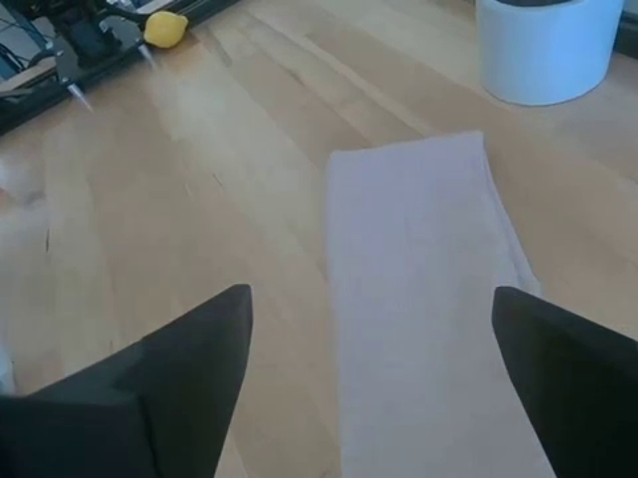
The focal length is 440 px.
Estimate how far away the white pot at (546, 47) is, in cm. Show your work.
Actual size ≈ 9.0 cm
Edges: (479, 53), (612, 53)
Size in the image = 612 − 479 = 133 px
Depth = focal length × actual size ÷ size in the image = 440 × 9.0 ÷ 133 = 29.8 cm
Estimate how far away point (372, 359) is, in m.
0.236
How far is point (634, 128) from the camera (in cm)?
28.2
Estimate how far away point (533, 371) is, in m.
0.088
